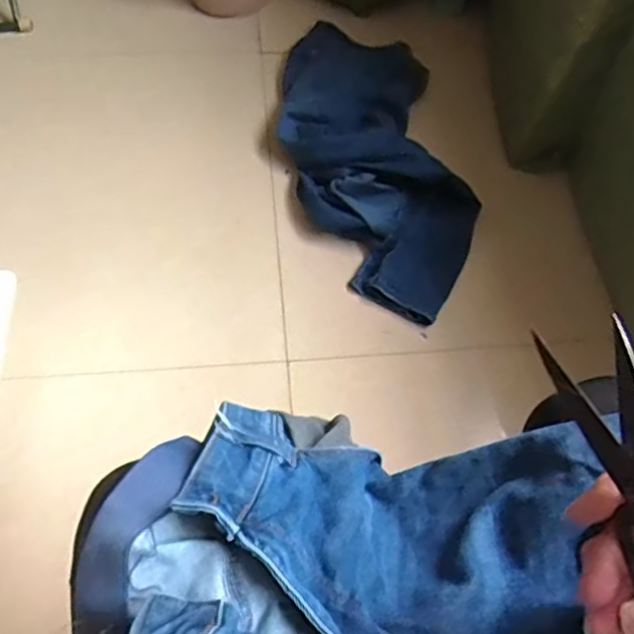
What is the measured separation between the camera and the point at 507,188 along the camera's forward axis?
1345 mm

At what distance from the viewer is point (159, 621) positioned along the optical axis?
32.5 cm

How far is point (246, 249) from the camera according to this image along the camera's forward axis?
121.9 cm

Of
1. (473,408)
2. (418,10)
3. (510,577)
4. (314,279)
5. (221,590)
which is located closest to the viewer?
(221,590)

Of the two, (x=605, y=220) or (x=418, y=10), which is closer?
(x=605, y=220)

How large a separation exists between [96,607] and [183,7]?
155.0 centimetres

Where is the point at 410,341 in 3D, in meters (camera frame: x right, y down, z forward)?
(0.161, 0.042, 1.079)

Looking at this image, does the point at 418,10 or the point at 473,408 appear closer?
the point at 473,408

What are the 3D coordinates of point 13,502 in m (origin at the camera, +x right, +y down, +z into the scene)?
(-0.433, 0.264, 0.898)

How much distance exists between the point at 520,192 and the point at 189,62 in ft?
2.834

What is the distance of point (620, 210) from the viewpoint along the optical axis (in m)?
1.175

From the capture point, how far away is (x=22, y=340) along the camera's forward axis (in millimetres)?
1043

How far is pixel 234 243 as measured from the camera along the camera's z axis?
4.042 feet

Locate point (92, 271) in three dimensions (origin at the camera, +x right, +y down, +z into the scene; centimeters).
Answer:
(-42.4, -8.6, 118.9)

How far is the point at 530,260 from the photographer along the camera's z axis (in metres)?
1.295

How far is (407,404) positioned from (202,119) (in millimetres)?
851

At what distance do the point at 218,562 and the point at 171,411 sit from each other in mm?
681

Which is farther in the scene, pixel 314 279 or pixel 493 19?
pixel 493 19

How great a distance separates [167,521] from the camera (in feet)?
1.206

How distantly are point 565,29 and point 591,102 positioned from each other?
152 millimetres

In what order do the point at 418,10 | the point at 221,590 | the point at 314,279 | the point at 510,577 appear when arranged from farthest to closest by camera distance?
the point at 418,10, the point at 314,279, the point at 510,577, the point at 221,590

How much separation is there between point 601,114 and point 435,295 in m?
0.455

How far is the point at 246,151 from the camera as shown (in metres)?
1.393
